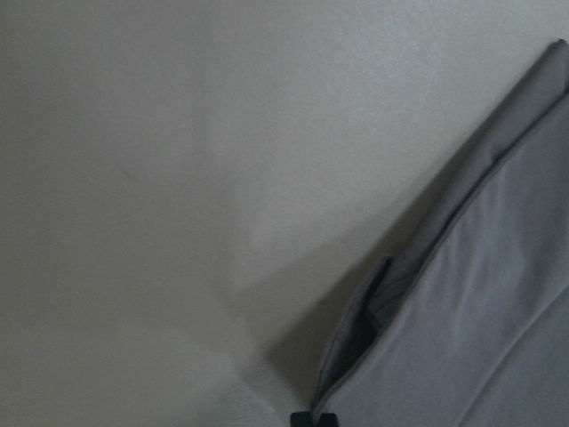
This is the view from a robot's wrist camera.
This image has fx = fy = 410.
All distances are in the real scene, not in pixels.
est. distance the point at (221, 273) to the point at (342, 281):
6.5 centimeters.
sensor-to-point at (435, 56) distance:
22.8 centimeters.
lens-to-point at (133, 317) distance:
18.5 centimeters.
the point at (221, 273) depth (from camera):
19.7 centimeters.
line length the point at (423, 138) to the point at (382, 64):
4.6 centimeters.
